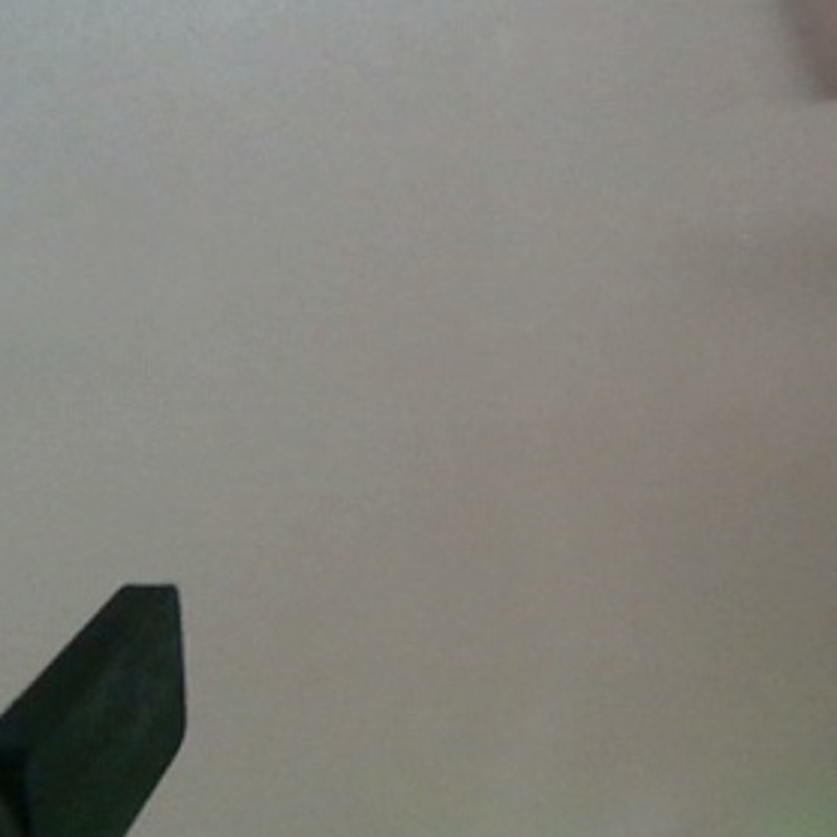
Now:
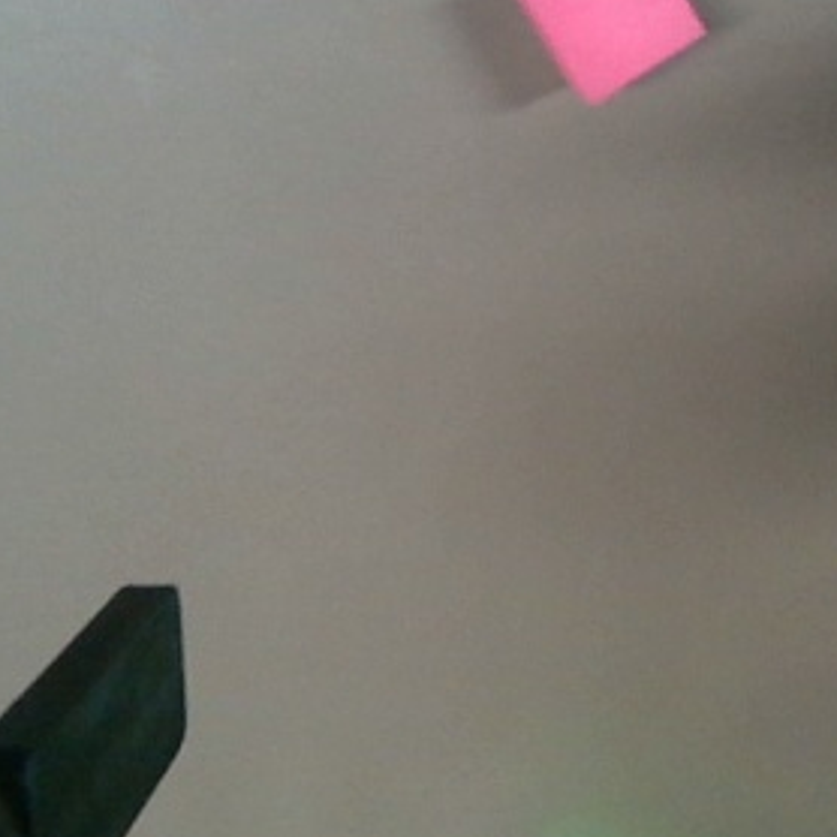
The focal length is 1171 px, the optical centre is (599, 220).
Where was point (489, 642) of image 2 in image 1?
[746, 607]
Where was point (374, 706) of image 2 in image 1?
[632, 650]
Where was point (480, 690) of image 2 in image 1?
[731, 653]
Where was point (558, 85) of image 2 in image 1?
out of view
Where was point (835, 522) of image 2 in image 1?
out of view
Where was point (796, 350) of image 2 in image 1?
out of view
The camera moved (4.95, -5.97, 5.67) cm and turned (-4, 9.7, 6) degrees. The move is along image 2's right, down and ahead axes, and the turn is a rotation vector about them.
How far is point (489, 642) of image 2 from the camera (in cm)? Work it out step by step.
In image 1: (746, 607)
Lens distortion: small
Without the rotation = (746, 607) rotated by (4, -9.7, -6) degrees = (581, 508)
Shift in y = 508 − 642 = -134 px
Pixels from centre = 508 − 220 = 288 px
Depth = (focal length × move down − pixels from centre × move ahead) ÷ shift = (1171 × (-5.97) − 288 × 5.67) ÷ (-134) = (-6990.87 − 1632.96) ÷ (-134) = -8623.83 ÷ (-134) = 64.4 cm
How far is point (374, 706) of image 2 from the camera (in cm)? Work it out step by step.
In image 1: (632, 650)
Lens distortion: small
Without the rotation = (632, 650) rotated by (4, -9.7, -6) degrees = (475, 566)
Shift in y = 566 − 706 = -140 px
Pixels from centre = 566 − 220 = 346 px
Depth = (focal length × move down − pixels from centre × move ahead) ÷ shift = (1171 × (-5.97) − 346 × 5.67) ÷ (-140) = (-6990.87 − 1961.82) ÷ (-140) = -8952.69 ÷ (-140) = 63.9 cm
